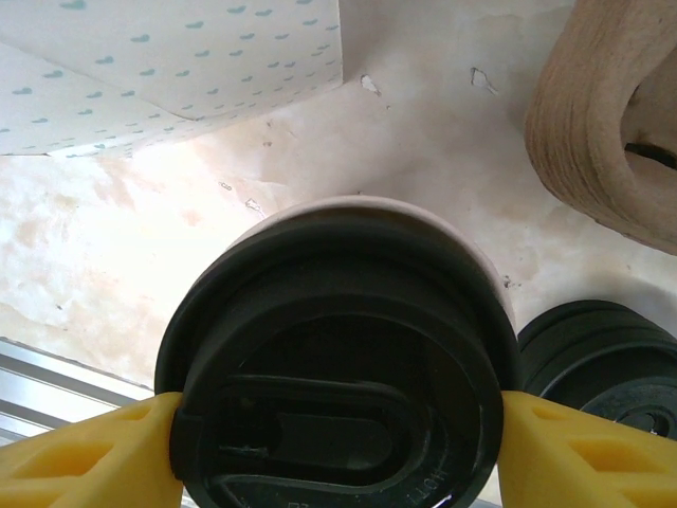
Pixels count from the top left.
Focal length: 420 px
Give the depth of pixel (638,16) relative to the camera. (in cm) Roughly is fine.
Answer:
approx. 11cm
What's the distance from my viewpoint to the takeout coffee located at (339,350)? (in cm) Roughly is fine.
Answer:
approx. 8cm
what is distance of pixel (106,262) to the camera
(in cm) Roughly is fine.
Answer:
approx. 22cm
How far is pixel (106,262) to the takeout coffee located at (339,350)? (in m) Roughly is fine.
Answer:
approx. 0.18m
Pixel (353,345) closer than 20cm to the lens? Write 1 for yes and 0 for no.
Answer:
1
